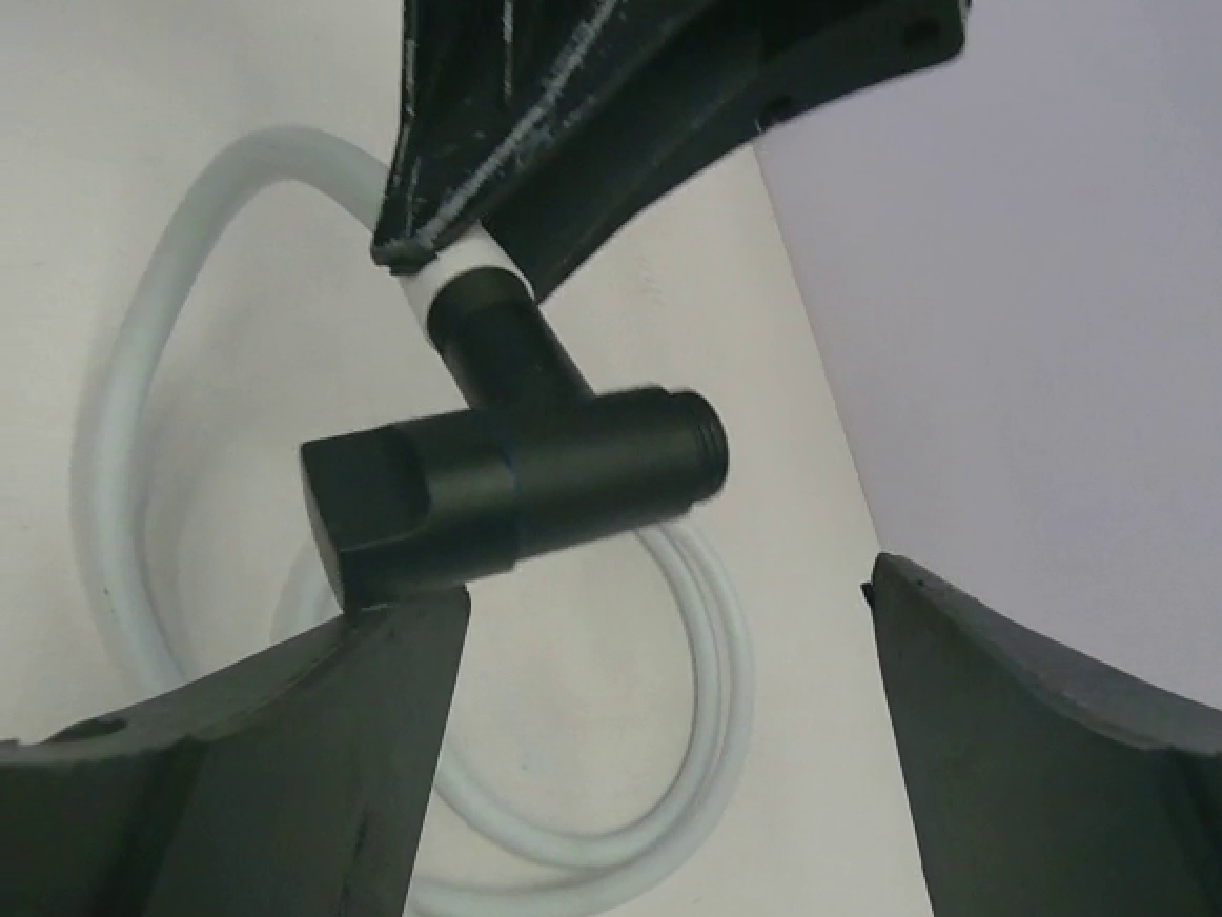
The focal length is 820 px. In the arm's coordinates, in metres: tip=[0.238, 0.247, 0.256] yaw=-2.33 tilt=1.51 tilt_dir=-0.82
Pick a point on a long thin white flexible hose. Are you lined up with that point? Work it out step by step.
Long thin white flexible hose: at (619, 863)
Where the gripper would land if lowered straight down: (210, 809)
Error right in the picture ≈ 0.187 m
Error up in the picture ≈ 0.004 m
Picture right, in the arm's axes = (cos(yaw), sin(yaw)) = (cos(-2.33), sin(-2.33)) = (-0.688, -0.725)
Picture up, in the arm's axes = (-sin(yaw), cos(yaw)) = (0.725, -0.688)
Move = error right · picture right + error up · picture up = 0.187 · (-0.688, -0.725) + 0.004 · (0.725, -0.688) = (-0.126, -0.138) m
New position = tip + move = (0.238, 0.247) + (-0.126, -0.138) = (0.112, 0.109) m
Distance to move = √((-0.126)² + (-0.138)²) = 0.187 m
Lined up (within 0.02 m)? 0.187 ≥ 0.02, so no
